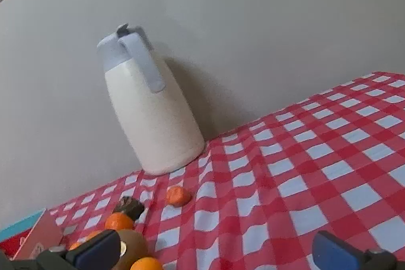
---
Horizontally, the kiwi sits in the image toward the left.
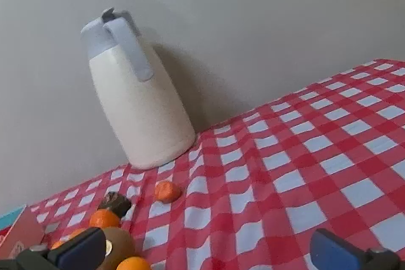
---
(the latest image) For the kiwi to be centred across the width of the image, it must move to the right.
